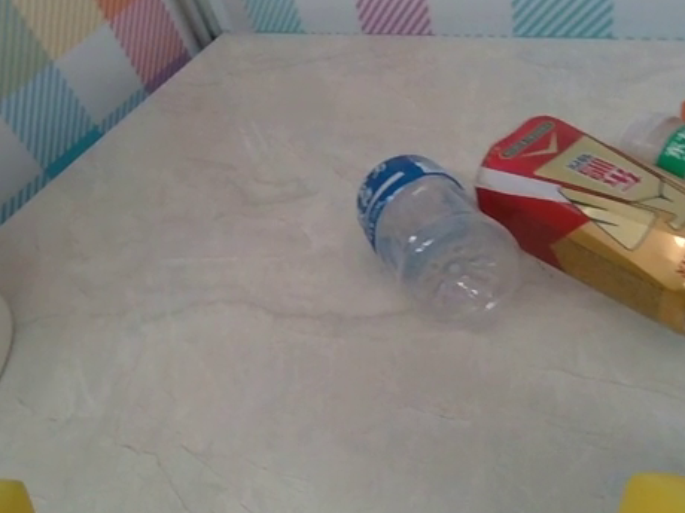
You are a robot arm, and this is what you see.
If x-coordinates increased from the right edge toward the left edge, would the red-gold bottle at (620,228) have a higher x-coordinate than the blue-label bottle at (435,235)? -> no
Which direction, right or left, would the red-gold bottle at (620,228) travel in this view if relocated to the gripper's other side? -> left
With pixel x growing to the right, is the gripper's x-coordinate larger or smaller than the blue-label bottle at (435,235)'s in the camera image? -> smaller
